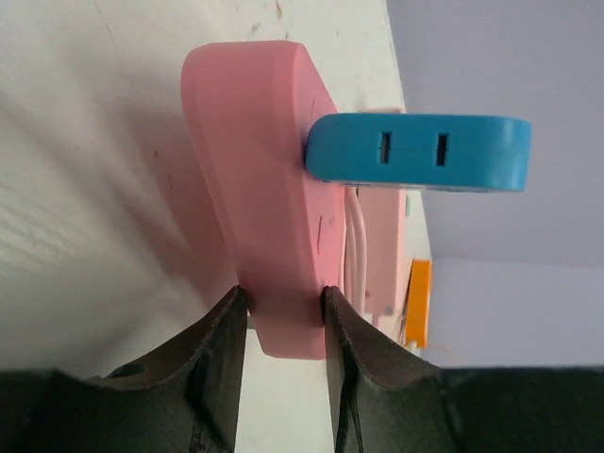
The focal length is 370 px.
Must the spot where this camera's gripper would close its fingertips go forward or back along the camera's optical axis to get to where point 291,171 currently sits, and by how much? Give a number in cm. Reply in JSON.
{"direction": "back", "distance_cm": 5.1}

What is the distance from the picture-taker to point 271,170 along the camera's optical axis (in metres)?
0.097

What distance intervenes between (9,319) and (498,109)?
62.3cm

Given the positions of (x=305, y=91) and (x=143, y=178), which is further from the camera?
(x=143, y=178)

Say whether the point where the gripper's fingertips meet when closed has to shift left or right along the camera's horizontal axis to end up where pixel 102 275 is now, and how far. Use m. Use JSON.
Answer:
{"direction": "left", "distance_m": 0.061}

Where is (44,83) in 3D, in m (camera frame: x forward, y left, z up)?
(0.105, 0.076, 0.042)

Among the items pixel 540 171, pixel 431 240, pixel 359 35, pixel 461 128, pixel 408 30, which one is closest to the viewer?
pixel 461 128

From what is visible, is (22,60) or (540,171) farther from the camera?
(540,171)

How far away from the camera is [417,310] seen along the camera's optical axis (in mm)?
616

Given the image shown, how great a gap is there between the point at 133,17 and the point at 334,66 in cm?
19.8

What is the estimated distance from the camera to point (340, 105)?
0.315 meters

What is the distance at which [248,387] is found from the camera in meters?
0.208

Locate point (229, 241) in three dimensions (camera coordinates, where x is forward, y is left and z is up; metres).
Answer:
(0.117, 0.025, -0.004)

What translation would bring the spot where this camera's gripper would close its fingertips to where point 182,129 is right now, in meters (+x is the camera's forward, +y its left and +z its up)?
(0.005, 0.044, 0.066)

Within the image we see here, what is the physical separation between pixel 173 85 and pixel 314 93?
7.4cm

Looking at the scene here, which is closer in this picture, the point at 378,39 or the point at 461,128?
the point at 461,128

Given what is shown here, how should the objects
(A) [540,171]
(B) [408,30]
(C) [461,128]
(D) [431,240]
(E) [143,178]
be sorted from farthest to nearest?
(D) [431,240] → (A) [540,171] → (B) [408,30] → (E) [143,178] → (C) [461,128]

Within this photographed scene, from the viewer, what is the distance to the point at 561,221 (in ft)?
2.445

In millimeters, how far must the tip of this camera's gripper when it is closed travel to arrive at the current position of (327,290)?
21

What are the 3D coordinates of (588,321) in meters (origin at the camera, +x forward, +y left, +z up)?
(0.808, -0.623, -0.204)

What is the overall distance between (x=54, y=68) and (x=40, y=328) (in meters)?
0.077

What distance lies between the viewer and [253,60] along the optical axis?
0.087 meters

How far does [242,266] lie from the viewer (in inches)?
4.90

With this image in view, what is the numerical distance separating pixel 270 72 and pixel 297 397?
0.788 feet

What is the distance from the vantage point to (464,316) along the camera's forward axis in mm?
902

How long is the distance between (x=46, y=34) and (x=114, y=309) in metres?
0.088

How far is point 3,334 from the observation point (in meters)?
0.098
